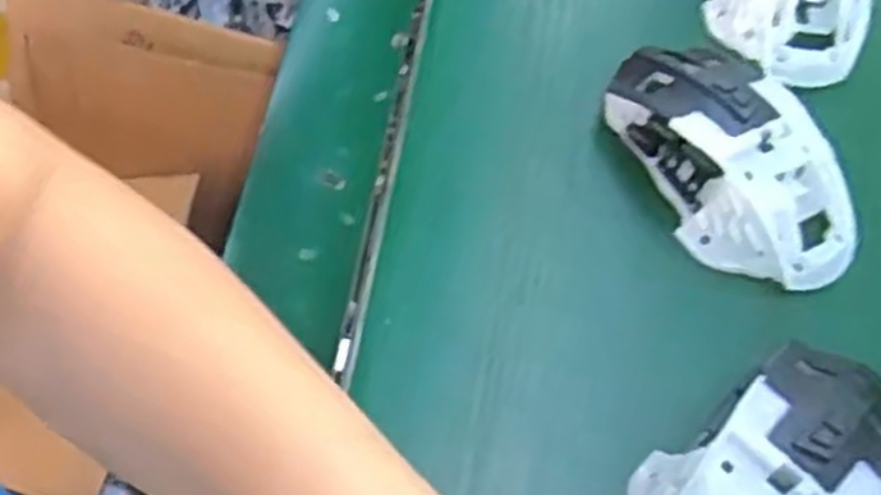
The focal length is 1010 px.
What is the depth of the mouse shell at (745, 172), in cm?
39.6
